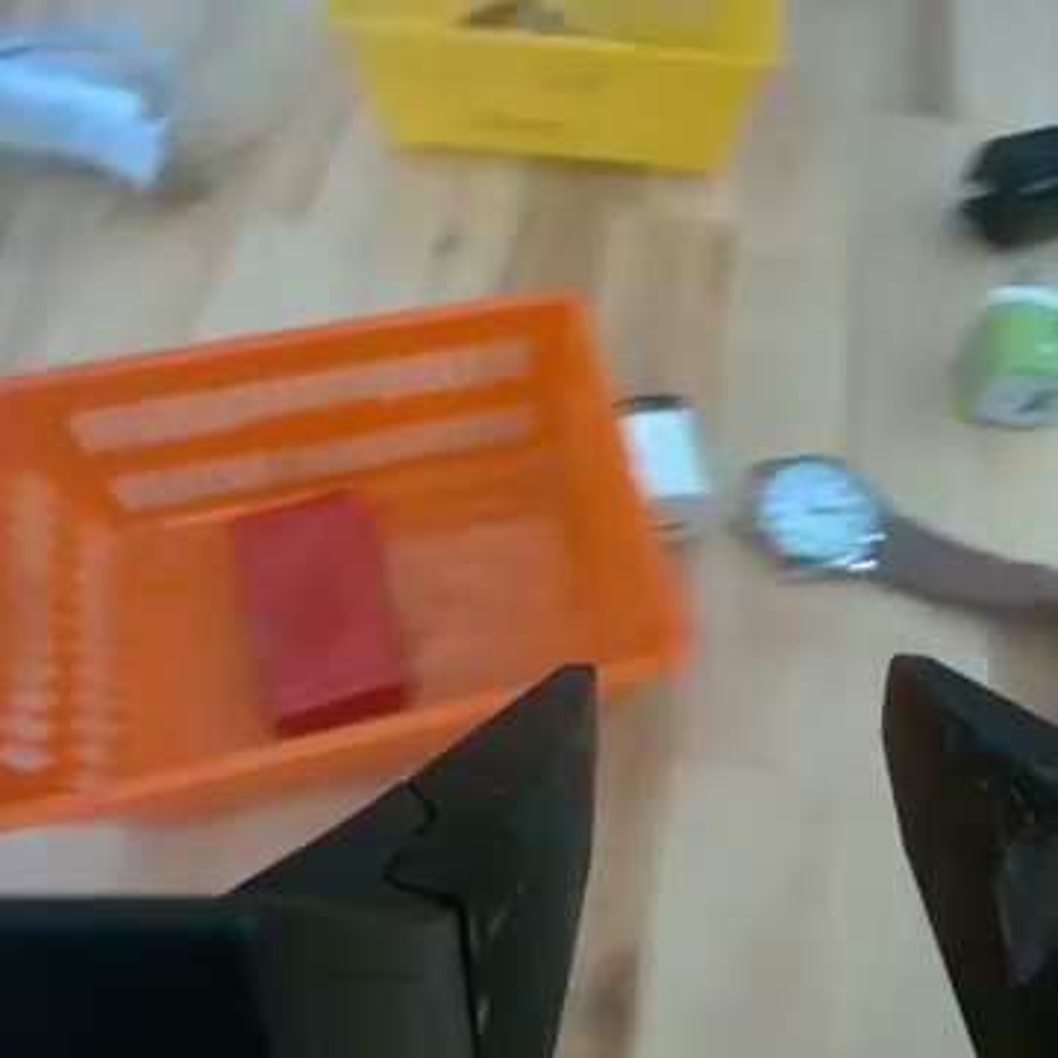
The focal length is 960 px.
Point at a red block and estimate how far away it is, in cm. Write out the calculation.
Location: (318, 601)
Edges: (250, 630), (390, 597)
Apparent span = √((390 − 250)² + (630 − 597)²) = 144 px
Physical span ≈ 3.6 cm
Depth = focal length × physical span ÷ apparent span = 960 × 3.6 ÷ 144 = 24.0 cm
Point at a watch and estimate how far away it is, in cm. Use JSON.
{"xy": [818, 515], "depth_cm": 28.9}
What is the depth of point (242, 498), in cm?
27.8
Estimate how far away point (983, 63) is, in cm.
41.9
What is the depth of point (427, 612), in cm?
27.1
